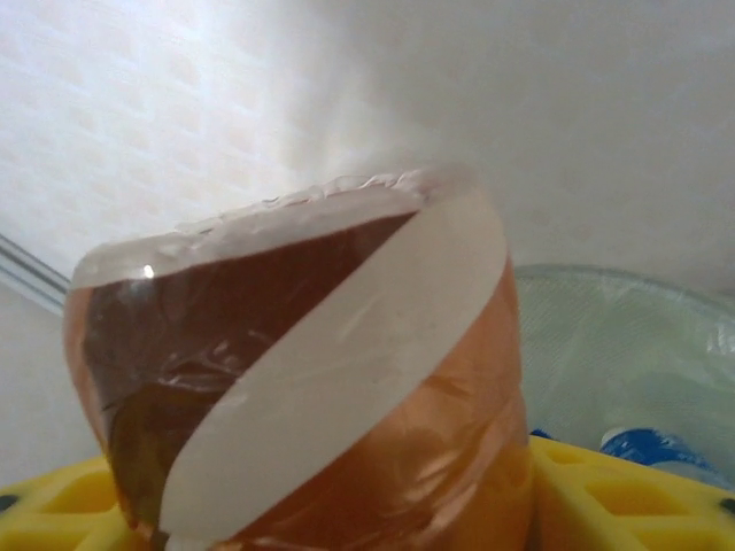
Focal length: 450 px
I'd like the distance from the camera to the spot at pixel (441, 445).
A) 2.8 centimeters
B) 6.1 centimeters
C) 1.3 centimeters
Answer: B
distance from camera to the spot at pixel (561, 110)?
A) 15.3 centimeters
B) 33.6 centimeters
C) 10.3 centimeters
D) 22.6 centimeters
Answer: B
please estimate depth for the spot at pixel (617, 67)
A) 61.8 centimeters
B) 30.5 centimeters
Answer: B
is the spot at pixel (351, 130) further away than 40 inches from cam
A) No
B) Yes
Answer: A
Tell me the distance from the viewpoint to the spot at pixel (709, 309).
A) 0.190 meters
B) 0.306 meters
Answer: A
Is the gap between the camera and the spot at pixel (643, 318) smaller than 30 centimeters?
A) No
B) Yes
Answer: B
